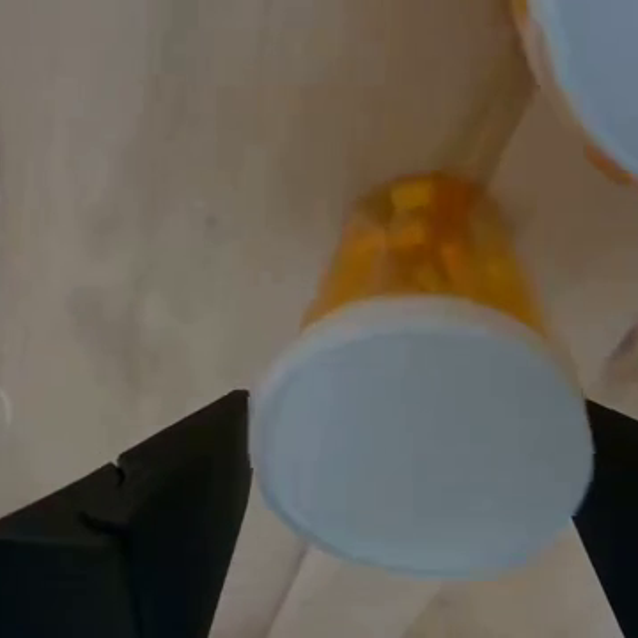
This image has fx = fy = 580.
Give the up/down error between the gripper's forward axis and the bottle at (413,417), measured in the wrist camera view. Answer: Up 0.018m.
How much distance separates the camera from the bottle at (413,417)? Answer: 0.077m.
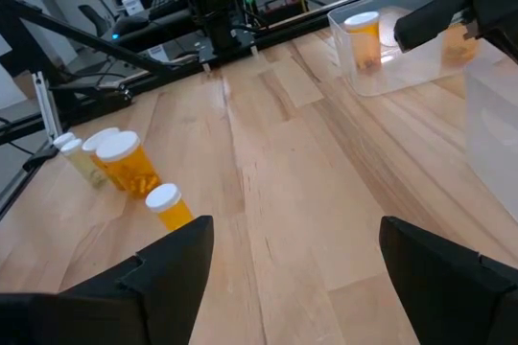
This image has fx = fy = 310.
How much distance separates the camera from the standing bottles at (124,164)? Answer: 0.331m.
